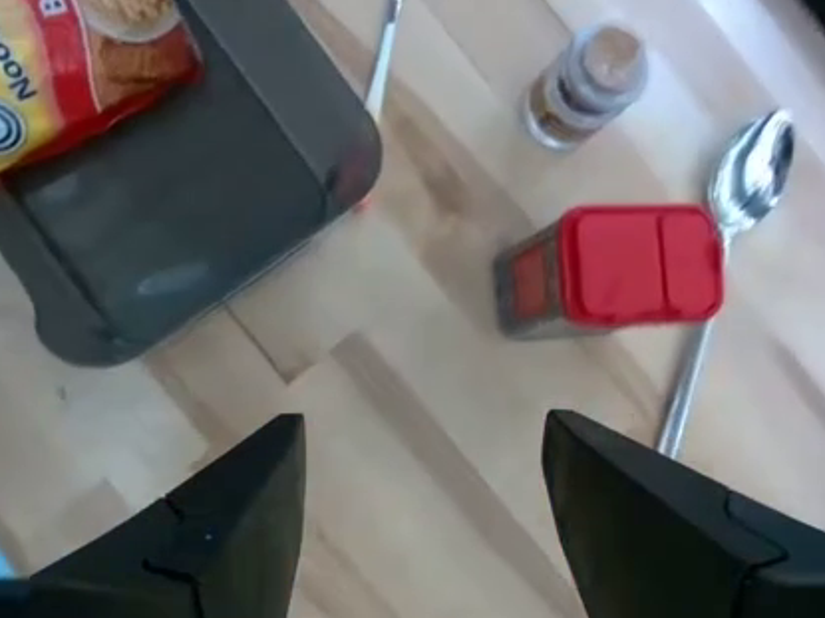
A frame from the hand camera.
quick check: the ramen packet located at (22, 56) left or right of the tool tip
Left.
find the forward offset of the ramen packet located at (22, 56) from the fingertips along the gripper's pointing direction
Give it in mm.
170 millimetres.
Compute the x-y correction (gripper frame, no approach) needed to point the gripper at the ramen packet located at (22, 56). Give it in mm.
Left 146 millimetres, up 70 millimetres.
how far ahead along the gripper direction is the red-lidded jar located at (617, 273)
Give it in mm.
144 millimetres.
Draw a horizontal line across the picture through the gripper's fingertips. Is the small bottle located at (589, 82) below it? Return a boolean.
False.
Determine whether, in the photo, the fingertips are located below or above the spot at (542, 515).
Above.
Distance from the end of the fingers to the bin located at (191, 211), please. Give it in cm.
22.9 centimetres.
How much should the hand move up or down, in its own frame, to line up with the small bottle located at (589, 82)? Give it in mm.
Up 62 millimetres.
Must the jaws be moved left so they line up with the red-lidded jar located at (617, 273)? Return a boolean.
False
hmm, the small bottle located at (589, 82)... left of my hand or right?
Right.
